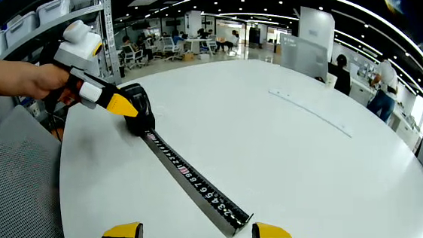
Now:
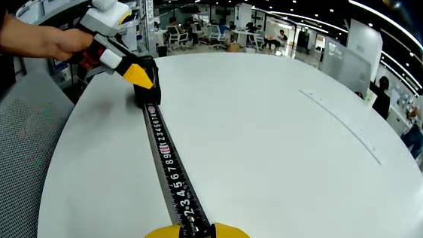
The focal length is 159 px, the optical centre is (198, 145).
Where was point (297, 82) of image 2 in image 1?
[263, 83]
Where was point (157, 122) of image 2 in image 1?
[163, 148]
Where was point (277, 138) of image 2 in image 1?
[263, 138]
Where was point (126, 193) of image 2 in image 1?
[161, 215]
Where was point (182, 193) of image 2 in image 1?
[216, 201]
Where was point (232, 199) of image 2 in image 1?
[248, 194]
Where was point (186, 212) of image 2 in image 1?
[226, 213]
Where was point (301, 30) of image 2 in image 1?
[251, 26]
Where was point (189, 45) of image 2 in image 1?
[144, 62]
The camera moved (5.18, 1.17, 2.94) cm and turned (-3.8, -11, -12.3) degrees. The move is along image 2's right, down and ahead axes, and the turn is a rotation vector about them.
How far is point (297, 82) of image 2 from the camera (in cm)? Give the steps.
In image 1: (263, 83)
Lens distortion: too large to triangulate
Estimated depth ~ 39.8 cm
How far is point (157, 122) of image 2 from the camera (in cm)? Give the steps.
In image 1: (163, 148)
Lens distortion: small
Without the rotation = (163, 148) rotated by (3.8, 11, 12.3) degrees = (195, 133)
Parallax in x = 195 - 157 = 38 px
Pixels from centre = 195 - 198 = -3 px
Depth = (focal length * move right - pixels from centre * move ahead) / parallax = (159 * 5.18 - (-3) * 2.94) / 38 = (823.62 - (-8.82)) / 38 = 832.44 / 38 = 21.9 cm
